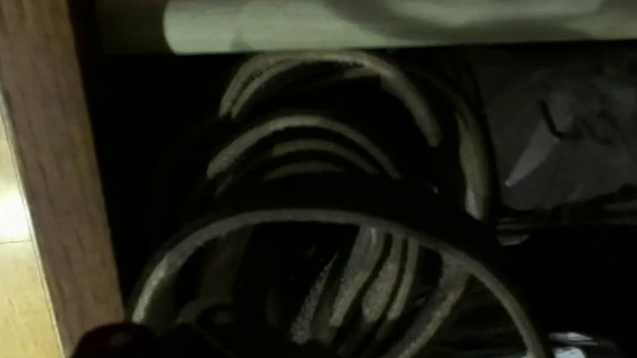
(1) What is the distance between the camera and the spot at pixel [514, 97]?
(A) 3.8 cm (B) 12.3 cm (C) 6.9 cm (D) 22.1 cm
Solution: D
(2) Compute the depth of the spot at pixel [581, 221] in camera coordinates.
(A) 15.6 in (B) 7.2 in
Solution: B
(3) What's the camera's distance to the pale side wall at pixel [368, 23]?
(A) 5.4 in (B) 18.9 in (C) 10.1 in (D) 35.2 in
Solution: A
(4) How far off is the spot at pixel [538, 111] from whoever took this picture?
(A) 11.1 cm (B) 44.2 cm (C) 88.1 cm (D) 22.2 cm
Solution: D
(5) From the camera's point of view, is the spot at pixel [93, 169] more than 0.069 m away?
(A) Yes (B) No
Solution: A
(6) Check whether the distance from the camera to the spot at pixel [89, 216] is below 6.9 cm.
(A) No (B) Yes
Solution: A
